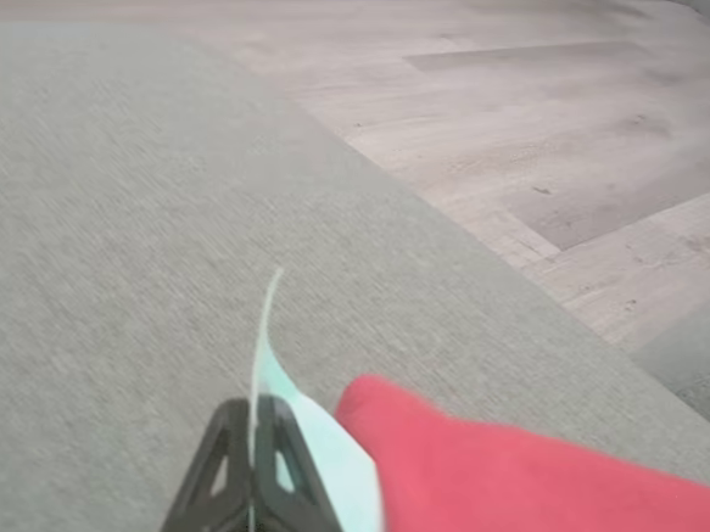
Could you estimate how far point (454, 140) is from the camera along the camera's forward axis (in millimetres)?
1356

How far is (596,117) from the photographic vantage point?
1.696 metres

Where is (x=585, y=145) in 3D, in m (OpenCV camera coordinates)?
(0.513, -0.264, 1.533)

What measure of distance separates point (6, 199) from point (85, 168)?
41mm

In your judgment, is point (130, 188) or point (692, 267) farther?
point (692, 267)

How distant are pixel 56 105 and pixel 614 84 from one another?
6.344 feet

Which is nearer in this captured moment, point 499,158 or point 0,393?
point 0,393

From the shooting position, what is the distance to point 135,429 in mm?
157

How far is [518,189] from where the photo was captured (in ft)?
4.136

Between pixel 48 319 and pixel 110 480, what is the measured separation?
6.5 centimetres

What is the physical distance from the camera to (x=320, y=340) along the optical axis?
0.690ft

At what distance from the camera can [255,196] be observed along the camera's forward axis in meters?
0.280

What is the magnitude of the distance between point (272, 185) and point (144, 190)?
0.063 meters

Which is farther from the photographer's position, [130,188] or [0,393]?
[130,188]

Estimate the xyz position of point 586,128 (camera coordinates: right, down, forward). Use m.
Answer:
(0.544, -0.319, 1.622)

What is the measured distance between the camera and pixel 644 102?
6.285 ft

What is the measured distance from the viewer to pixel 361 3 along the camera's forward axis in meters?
1.935
